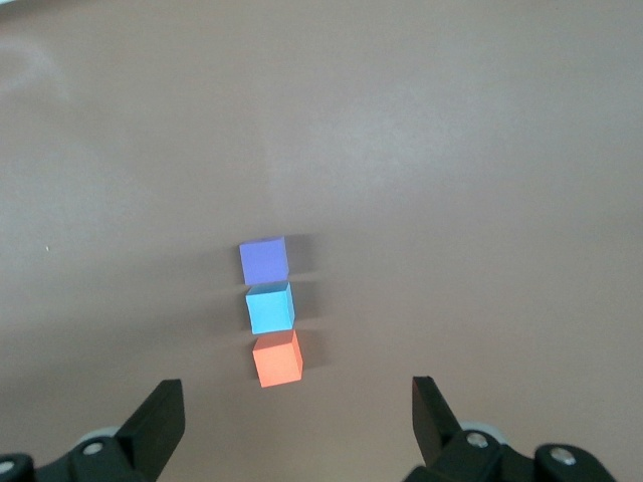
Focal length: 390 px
1. If pixels are streamed from the bottom row upward, does the orange block at pixel x=275, y=351 arrive after the purple block at pixel x=264, y=261?
no
2. If the photo were flipped upside down, which of the purple block at pixel x=264, y=261 or the orange block at pixel x=275, y=351 would end up nearer the top edge?
the orange block
